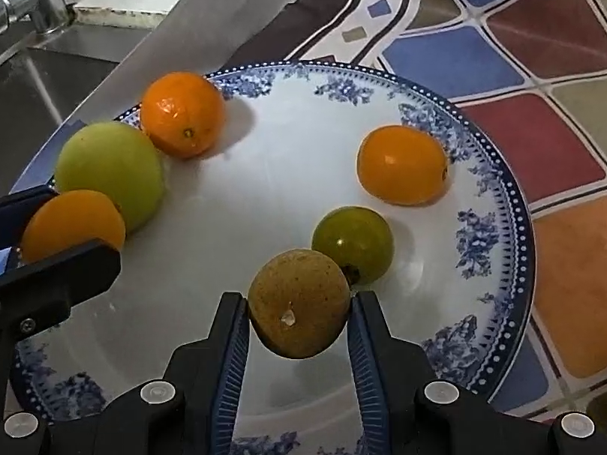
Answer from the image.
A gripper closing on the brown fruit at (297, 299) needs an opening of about 2.7 centimeters.
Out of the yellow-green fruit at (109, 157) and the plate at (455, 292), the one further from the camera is the yellow-green fruit.
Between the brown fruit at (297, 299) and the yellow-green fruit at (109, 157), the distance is 10.7 centimeters.
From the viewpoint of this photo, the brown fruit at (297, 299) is 11.0 centimeters away.
